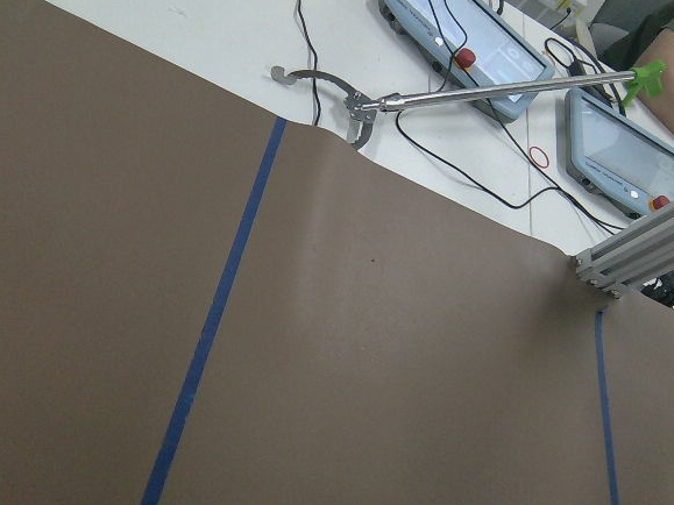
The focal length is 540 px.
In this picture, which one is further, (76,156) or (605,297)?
(605,297)

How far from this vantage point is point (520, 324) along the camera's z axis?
0.538 m

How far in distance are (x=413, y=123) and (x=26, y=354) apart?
59.4cm

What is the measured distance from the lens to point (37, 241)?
1.218ft

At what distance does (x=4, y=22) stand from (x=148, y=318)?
0.277 m

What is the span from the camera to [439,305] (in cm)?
50.3

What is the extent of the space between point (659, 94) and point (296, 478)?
1173 millimetres

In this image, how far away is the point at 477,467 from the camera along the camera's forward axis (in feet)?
1.441

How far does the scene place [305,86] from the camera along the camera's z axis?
0.715 meters

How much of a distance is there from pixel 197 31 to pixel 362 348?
0.467 meters

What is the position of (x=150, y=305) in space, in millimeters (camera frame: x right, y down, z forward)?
(-133, 38, 385)

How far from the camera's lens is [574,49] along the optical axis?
113.5 centimetres

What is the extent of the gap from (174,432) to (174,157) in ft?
0.725

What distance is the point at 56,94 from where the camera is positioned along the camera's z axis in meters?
0.430

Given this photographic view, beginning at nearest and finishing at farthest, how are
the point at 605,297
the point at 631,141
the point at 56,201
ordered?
1. the point at 56,201
2. the point at 605,297
3. the point at 631,141

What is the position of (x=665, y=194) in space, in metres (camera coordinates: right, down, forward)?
(0.579, -0.102, 0.957)

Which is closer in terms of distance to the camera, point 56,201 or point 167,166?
point 56,201

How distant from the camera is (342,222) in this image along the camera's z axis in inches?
19.60

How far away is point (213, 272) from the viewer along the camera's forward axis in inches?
16.45

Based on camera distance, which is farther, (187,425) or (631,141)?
(631,141)

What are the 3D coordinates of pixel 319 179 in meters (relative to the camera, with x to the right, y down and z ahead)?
(-0.016, -0.068, 0.508)

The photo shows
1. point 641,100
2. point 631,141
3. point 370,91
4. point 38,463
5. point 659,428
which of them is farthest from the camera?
point 641,100

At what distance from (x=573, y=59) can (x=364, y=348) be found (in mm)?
931
